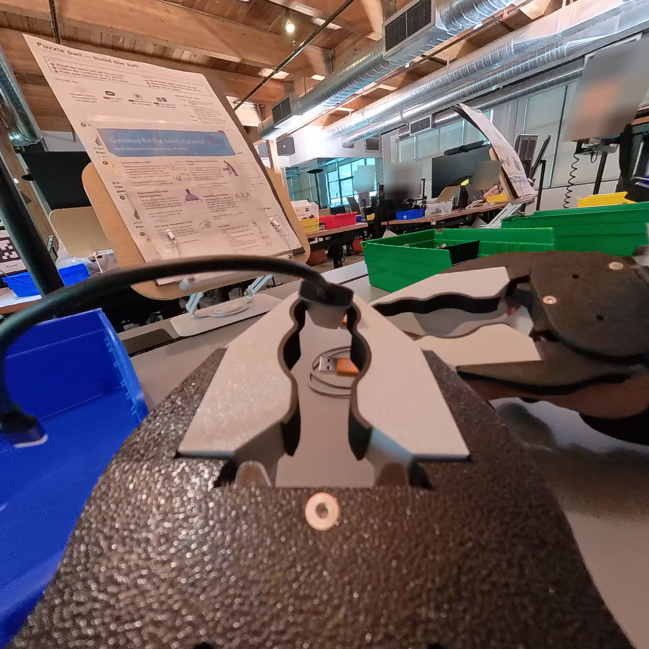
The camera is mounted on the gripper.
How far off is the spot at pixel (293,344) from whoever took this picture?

104 millimeters

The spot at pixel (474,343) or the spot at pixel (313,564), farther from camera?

the spot at pixel (474,343)

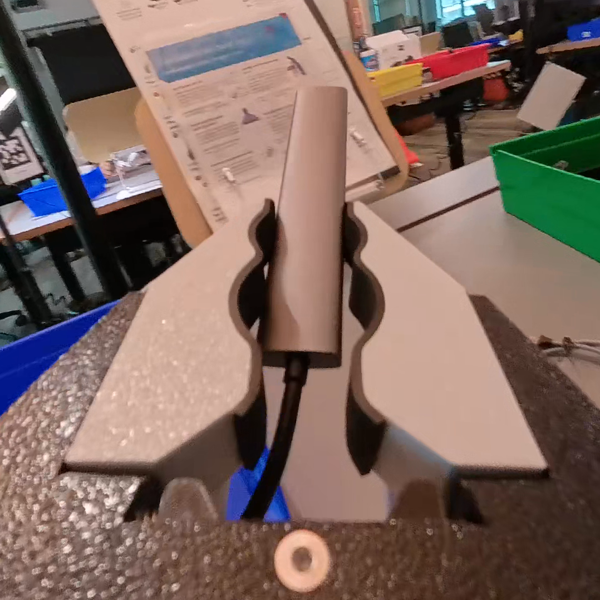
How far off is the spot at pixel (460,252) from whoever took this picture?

598 millimeters

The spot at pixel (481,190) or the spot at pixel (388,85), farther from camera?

the spot at pixel (388,85)

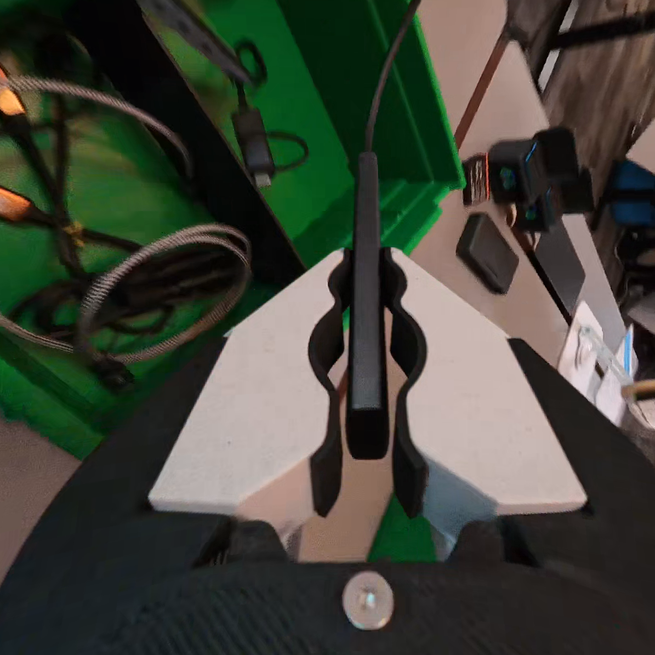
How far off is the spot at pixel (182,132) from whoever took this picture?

237 millimeters

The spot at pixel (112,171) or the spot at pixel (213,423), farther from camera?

the spot at pixel (112,171)

